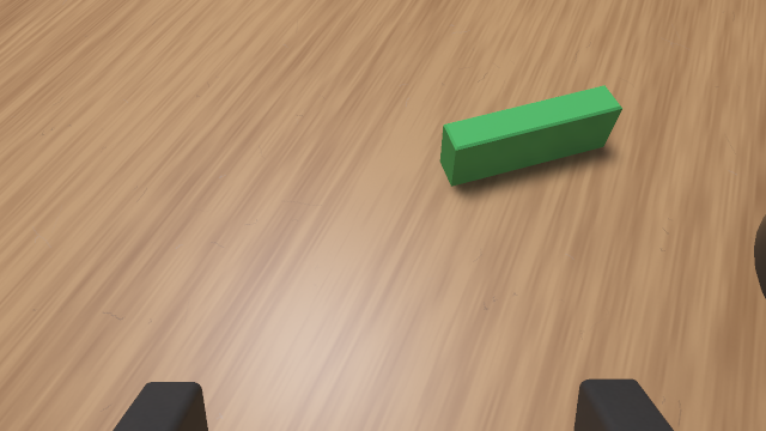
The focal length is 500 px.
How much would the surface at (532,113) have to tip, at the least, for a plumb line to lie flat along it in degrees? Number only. 90
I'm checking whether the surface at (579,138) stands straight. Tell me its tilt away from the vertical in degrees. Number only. 0
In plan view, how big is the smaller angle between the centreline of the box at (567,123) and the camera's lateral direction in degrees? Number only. 16
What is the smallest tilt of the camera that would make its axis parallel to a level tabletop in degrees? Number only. 57
